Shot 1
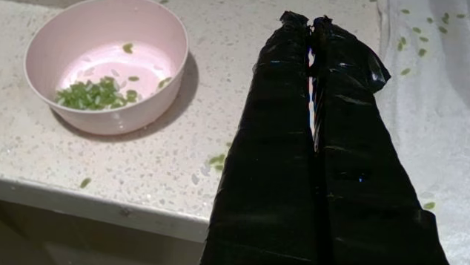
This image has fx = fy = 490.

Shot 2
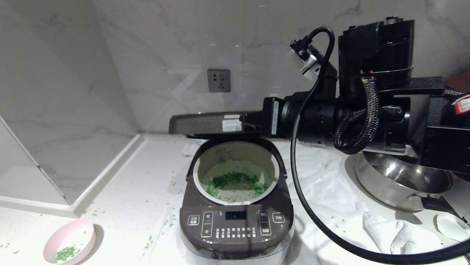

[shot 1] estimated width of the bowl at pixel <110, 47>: 11.8 cm
